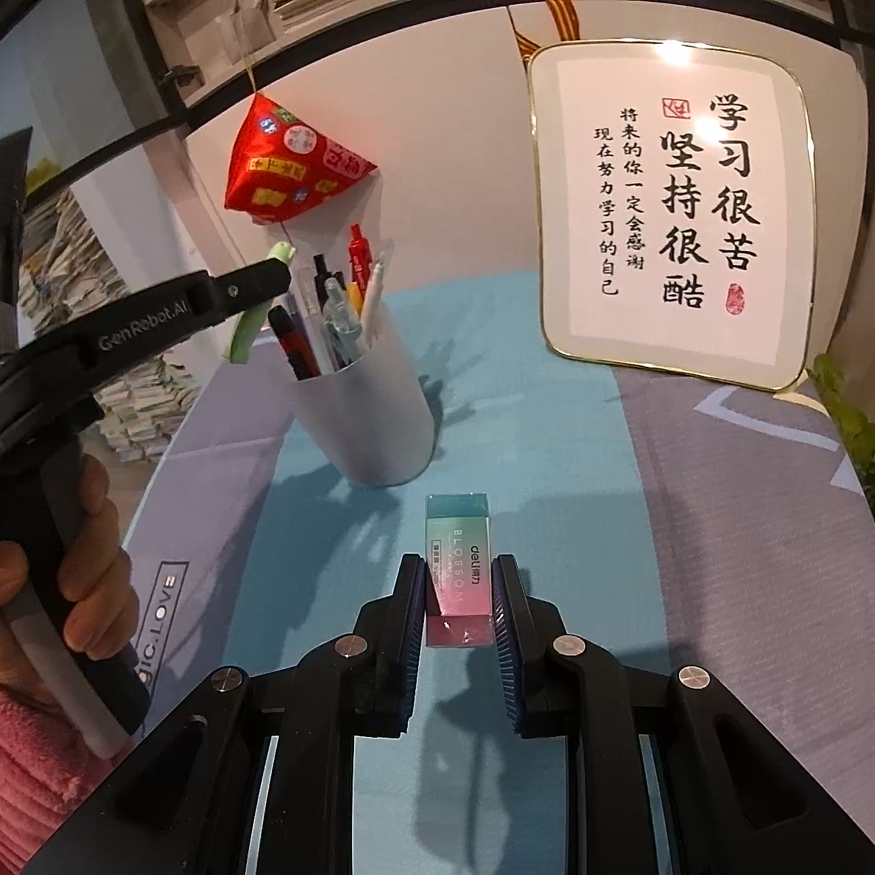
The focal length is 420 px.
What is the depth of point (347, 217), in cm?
53.3
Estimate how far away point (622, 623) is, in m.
0.173
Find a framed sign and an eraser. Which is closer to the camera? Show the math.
Framed sign: pixel (676, 153), depth ≈ 18.0 cm
Eraser: pixel (459, 521), depth ≈ 12.7 cm
Compare the depths: 12.7 < 18.0
Closer to the camera: eraser
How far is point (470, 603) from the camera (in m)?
0.116
